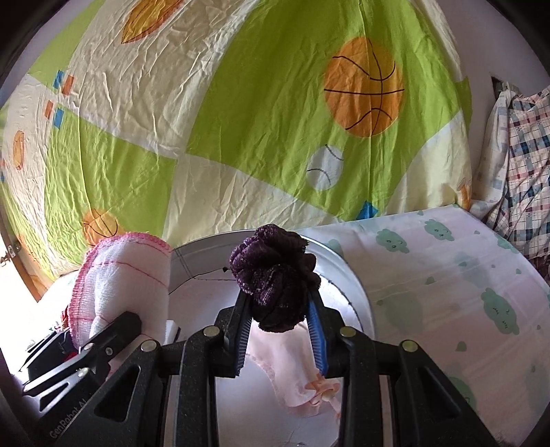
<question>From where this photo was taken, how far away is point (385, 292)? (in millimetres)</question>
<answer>204mm</answer>
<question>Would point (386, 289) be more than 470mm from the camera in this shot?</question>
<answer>No</answer>
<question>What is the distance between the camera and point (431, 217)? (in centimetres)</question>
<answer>29.9cm</answer>
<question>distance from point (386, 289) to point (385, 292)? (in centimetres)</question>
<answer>0.4cm</answer>
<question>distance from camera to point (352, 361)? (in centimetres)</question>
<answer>6.1cm</answer>
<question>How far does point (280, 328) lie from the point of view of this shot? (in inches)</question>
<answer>4.3in</answer>
